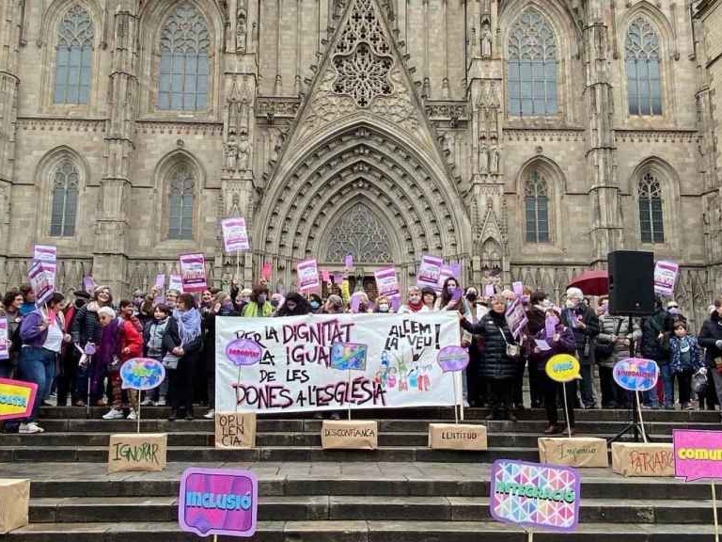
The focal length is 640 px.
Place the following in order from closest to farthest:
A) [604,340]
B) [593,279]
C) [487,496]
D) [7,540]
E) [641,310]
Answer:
[7,540]
[487,496]
[641,310]
[604,340]
[593,279]

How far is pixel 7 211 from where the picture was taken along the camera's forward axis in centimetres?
2551

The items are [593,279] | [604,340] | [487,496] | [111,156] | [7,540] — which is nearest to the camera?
[7,540]

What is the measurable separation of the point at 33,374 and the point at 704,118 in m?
27.5

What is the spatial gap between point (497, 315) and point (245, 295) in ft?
17.9

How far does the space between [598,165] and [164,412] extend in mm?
21378

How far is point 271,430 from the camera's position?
992 cm

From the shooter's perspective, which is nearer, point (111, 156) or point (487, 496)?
point (487, 496)

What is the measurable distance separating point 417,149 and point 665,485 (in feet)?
63.2

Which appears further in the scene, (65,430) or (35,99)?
(35,99)

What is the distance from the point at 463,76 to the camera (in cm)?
2731

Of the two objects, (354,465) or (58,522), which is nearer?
(58,522)

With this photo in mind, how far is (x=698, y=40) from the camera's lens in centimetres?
2810

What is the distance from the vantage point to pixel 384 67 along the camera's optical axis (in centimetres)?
2609

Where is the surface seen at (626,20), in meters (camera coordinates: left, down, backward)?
(-11.80, -11.14, -28.78)

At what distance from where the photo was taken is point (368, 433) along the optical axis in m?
8.94

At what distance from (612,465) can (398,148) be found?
18841mm

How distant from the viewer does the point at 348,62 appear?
26058 mm

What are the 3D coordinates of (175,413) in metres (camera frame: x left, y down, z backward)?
(2.93, 2.25, -10.00)

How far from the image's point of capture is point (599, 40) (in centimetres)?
2699

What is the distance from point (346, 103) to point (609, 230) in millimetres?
11624

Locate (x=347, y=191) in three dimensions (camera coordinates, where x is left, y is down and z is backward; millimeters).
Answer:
(572, -3295, -26495)

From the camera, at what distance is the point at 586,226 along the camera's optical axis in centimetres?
2696
